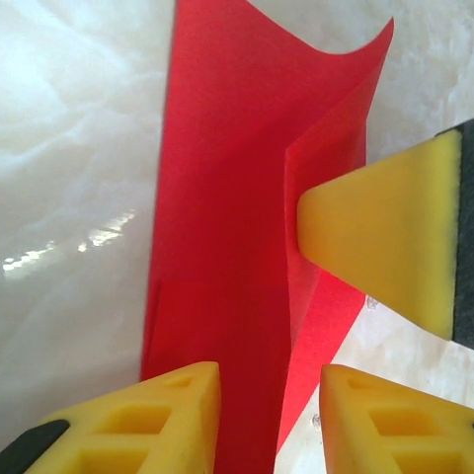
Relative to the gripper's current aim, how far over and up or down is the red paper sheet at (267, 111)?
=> left 0.002 metres, then up 0.053 metres
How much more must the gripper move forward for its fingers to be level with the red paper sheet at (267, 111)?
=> 0.069 metres
